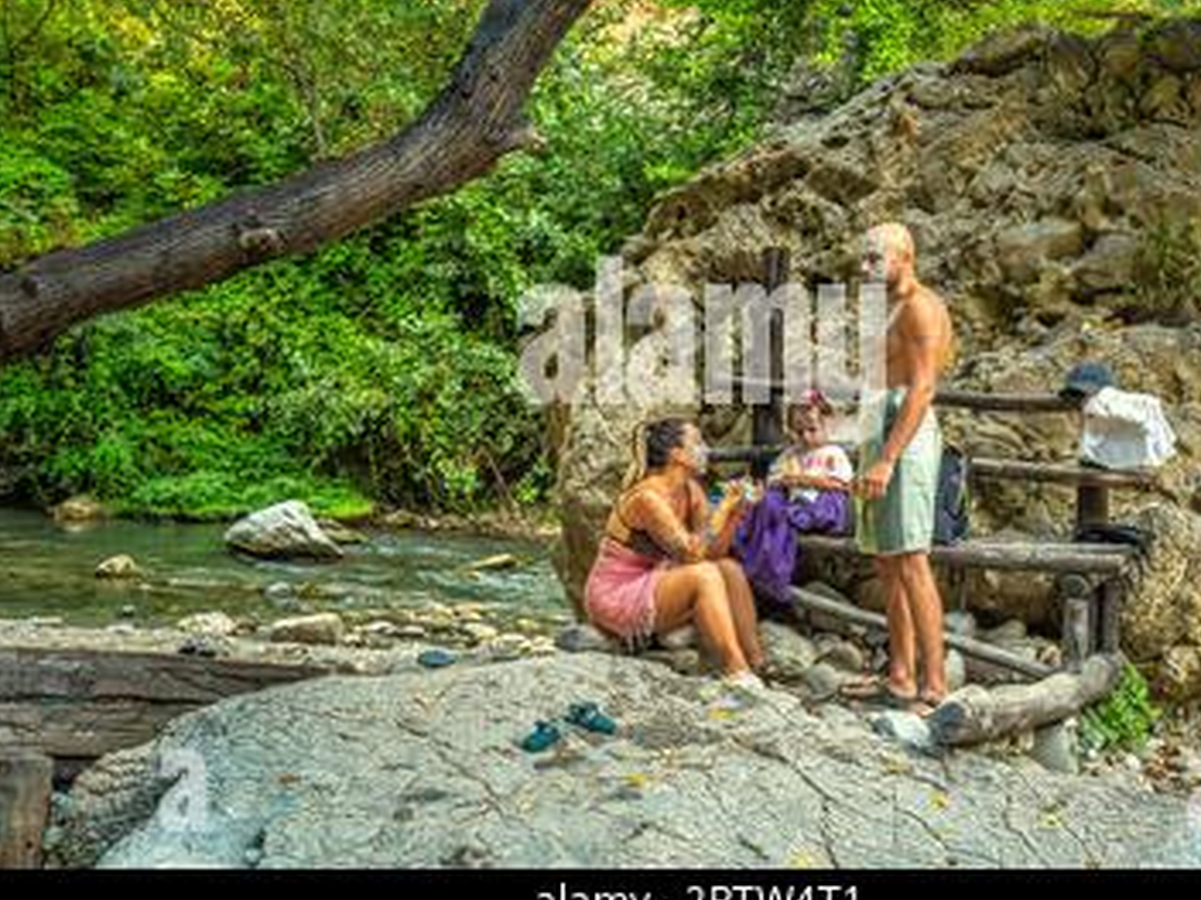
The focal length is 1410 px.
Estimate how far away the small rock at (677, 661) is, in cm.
682.8
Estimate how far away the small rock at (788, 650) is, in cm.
723.8
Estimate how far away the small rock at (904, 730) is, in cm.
589.8
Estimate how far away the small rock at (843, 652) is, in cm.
725.8
